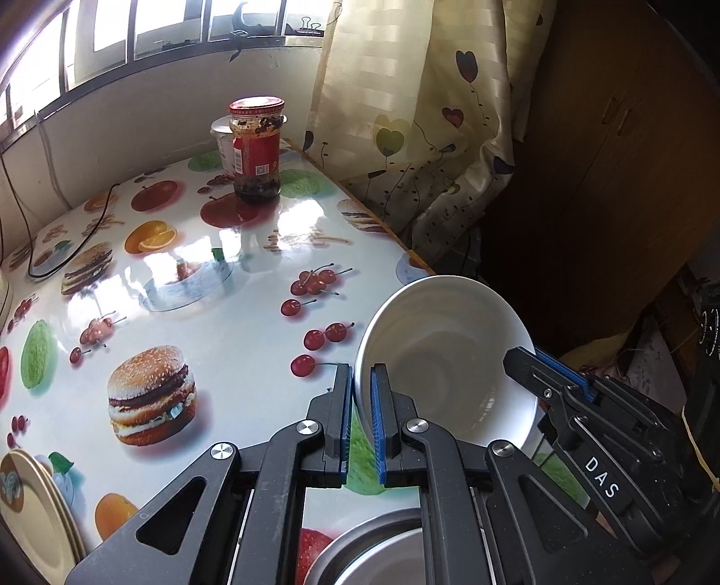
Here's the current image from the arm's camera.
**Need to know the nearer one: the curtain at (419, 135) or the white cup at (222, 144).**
Going with the white cup.

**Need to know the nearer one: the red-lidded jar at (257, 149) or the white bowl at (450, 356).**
Going with the white bowl.

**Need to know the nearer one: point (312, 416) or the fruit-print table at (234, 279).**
Going with point (312, 416).

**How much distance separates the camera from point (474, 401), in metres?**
Approximately 0.156 metres.

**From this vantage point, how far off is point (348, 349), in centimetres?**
Close to 23.5 centimetres.

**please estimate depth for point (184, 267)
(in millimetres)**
It's about 254 millimetres away.

